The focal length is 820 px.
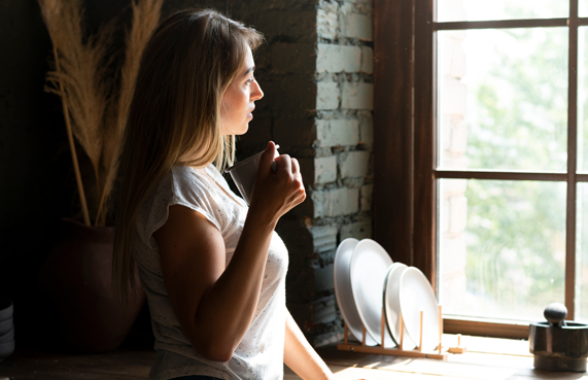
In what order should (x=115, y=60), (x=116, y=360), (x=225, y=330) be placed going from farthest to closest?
(x=115, y=60)
(x=116, y=360)
(x=225, y=330)

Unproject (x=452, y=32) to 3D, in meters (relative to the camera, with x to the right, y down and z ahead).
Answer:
(0.49, -0.49, 2.55)

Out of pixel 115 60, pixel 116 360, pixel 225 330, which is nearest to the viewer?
pixel 225 330

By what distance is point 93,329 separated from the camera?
2.25 m

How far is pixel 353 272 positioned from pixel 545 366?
0.57 metres

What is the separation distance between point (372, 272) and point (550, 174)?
605 mm

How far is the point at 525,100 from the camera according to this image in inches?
97.0

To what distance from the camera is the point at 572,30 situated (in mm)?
2389

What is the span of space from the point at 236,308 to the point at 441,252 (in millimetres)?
1371

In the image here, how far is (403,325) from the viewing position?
2.25m

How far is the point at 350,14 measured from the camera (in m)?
2.48

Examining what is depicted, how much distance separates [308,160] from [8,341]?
93 centimetres

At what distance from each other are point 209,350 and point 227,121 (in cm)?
43

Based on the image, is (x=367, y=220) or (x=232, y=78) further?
(x=367, y=220)

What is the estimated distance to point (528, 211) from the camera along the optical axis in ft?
8.10

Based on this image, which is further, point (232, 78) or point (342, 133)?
point (342, 133)

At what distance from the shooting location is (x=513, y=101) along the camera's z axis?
8.16 feet

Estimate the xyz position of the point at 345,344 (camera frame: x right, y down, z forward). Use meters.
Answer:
(0.15, 0.44, 2.32)

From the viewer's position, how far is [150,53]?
149 cm

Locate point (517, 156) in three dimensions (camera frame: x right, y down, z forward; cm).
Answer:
(68, -10, 249)

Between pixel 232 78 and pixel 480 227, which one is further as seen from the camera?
pixel 480 227

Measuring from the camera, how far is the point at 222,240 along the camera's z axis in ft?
4.65

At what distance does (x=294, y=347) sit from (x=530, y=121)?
1118mm
